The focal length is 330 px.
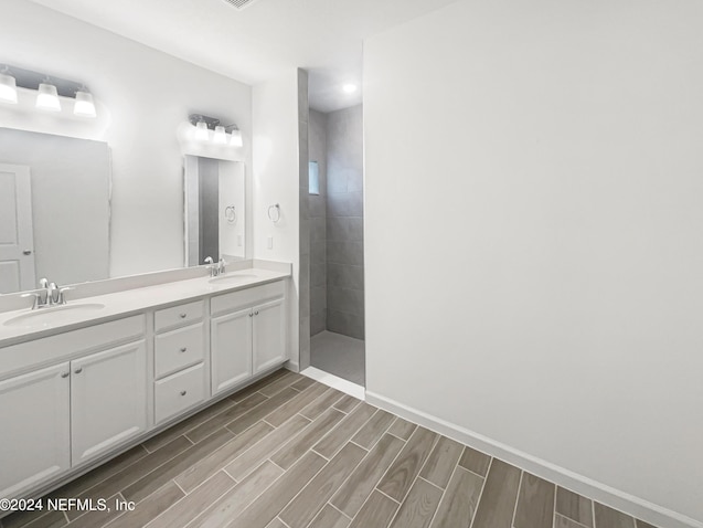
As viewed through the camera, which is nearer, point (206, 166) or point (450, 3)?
point (450, 3)

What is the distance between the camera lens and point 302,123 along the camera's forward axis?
2820mm

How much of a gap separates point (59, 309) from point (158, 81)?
1.73 metres

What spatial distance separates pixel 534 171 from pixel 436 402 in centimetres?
148

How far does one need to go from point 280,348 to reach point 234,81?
239 cm

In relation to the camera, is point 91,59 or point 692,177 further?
point 91,59

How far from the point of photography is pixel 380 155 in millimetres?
2245

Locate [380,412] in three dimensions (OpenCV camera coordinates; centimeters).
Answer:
(20, 105, 236)

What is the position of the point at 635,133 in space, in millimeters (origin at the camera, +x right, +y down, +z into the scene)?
(1231, -568, 1446)

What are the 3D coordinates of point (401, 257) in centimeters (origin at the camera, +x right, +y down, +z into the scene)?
(33, -4, 222)

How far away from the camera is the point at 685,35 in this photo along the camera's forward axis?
1.33 metres

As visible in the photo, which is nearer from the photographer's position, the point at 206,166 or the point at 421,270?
the point at 421,270

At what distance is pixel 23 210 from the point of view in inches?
73.9

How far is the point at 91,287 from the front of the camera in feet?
7.04

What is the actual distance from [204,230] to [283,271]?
29.1 inches

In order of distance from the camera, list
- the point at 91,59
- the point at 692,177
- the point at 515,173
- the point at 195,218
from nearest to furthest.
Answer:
1. the point at 692,177
2. the point at 515,173
3. the point at 91,59
4. the point at 195,218

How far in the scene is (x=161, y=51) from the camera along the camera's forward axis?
2.46 m

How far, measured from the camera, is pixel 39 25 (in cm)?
190

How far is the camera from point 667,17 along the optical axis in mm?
1364

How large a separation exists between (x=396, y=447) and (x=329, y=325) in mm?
2227

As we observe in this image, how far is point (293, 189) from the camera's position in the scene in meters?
2.87

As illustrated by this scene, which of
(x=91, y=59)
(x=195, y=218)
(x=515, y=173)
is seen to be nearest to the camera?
(x=515, y=173)

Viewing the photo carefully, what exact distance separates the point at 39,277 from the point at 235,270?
1340mm
